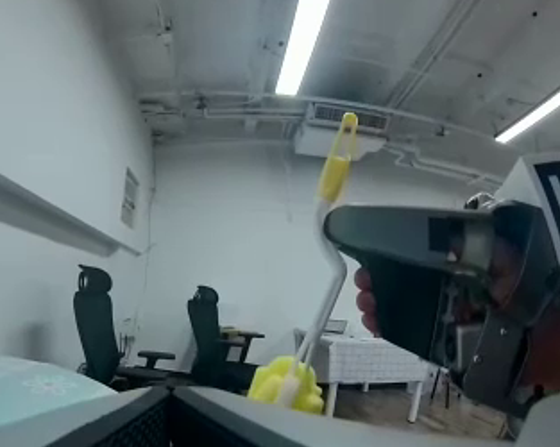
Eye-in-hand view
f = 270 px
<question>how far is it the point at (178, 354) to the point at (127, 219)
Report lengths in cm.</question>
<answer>173.2 centimetres</answer>
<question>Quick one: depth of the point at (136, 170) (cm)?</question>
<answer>271.8 centimetres</answer>
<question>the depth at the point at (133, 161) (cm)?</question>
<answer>260.5 centimetres</answer>
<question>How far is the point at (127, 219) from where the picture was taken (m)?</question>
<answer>2.465 metres</answer>
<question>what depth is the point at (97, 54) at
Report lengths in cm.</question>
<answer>162.3 centimetres</answer>
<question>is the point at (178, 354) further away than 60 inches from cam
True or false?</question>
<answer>true</answer>
